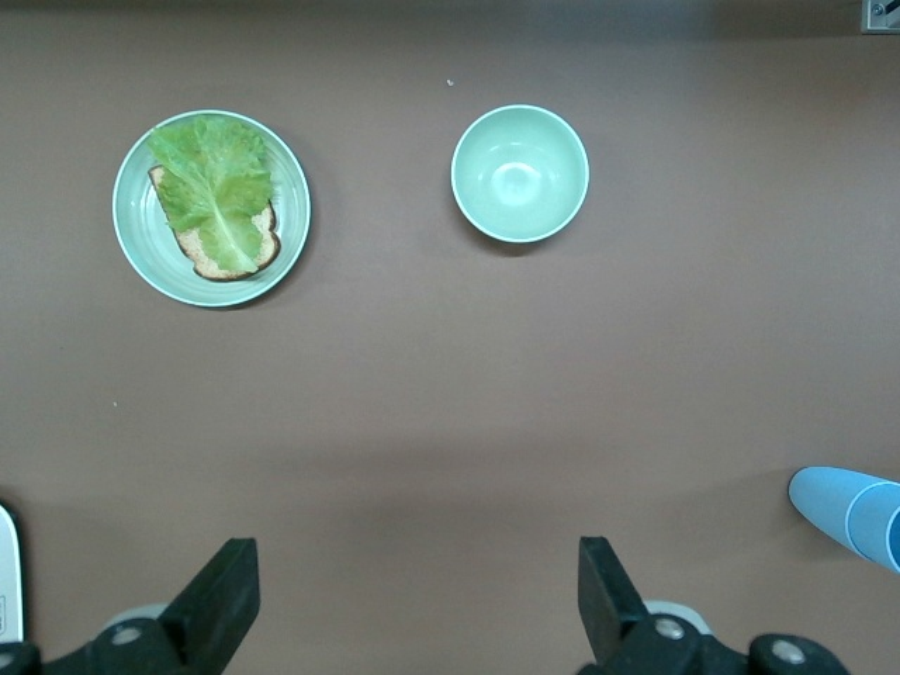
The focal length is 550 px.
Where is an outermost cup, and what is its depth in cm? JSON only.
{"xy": [854, 506], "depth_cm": 50.1}
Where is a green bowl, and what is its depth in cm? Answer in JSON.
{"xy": [521, 172], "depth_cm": 57.1}
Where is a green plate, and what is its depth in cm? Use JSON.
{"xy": [148, 242], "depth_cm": 56.2}
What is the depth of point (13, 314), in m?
0.574
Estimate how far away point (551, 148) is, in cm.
55.7
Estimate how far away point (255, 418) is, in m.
0.584
